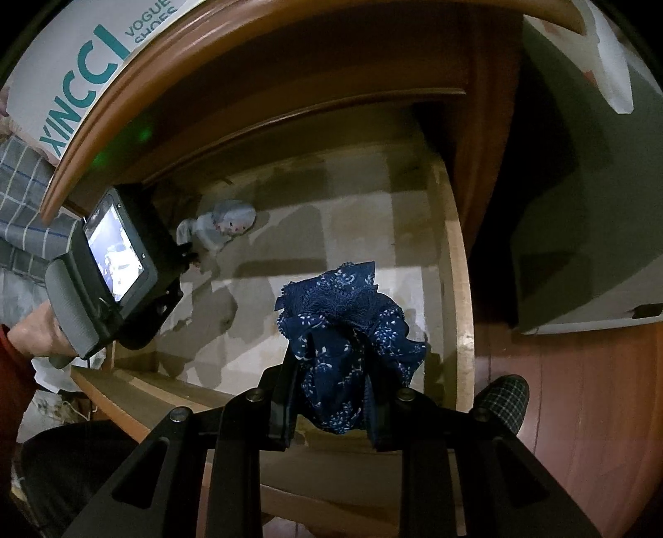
the camera and the spot at (208, 334) less than 60 cm apart?
(1) No
(2) Yes
2
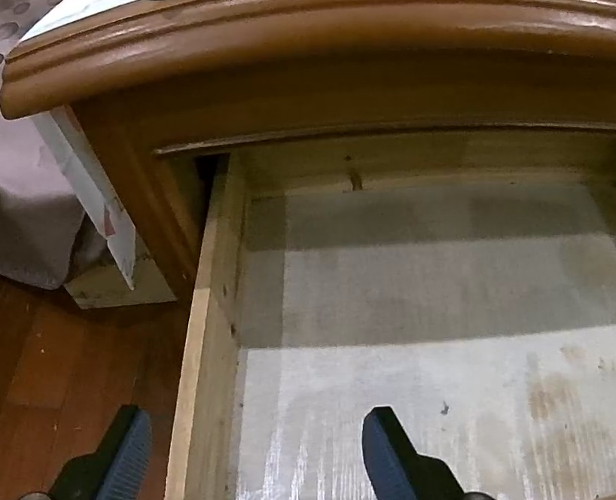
the camera and the spot at (8, 493) less than 90 cm apart?
(1) No
(2) Yes
2
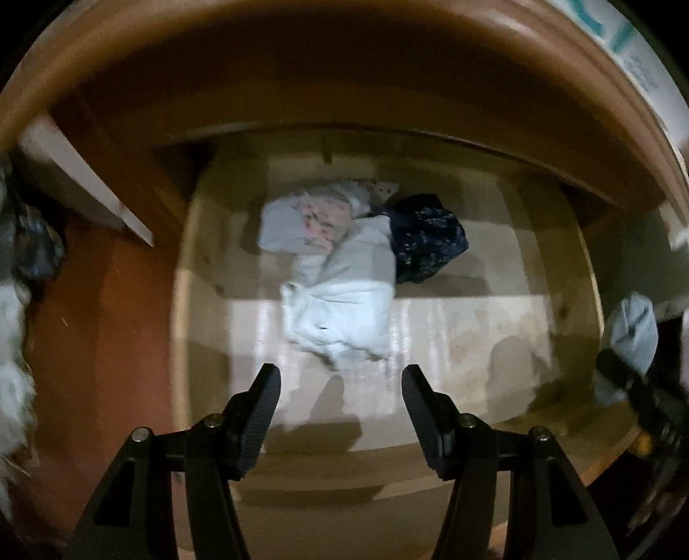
the camera and the spot at (270, 206) less than 10 cm apart?
(1) Yes
(2) No
2
